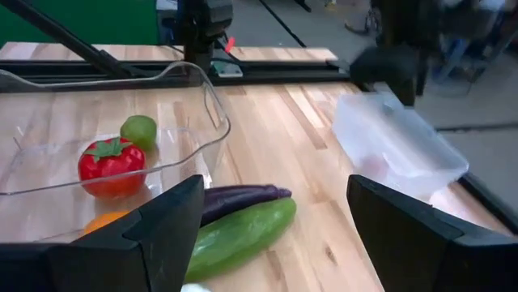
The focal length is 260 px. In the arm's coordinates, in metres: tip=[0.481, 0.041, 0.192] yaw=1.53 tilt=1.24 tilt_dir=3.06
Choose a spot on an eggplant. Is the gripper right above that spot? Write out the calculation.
Eggplant: at (242, 195)
Spot straight below the gripper: below the picture
Offset right in the picture ~ -0.010 m
Offset up in the picture ~ 0.125 m
Picture right, in the arm's axes = (cos(yaw), sin(yaw)) = (cos(1.53), sin(1.53)) = (0.041, 0.999)
Picture up, in the arm's axes = (-sin(yaw), cos(yaw)) = (-0.999, 0.041)
Move = offset right * picture right + offset up * picture up = -0.010 * (0.041, 0.999) + 0.125 * (-0.999, 0.041) = (-0.125, -0.005) m
Target = tip + move = (0.481, 0.041) + (-0.125, -0.005) = (0.356, 0.036) m
Distance to move = sqrt((-0.125)**2 + (-0.005)**2) = 0.125 m
Lined up (within 0.02 m)? 0.125 >= 0.02, so no
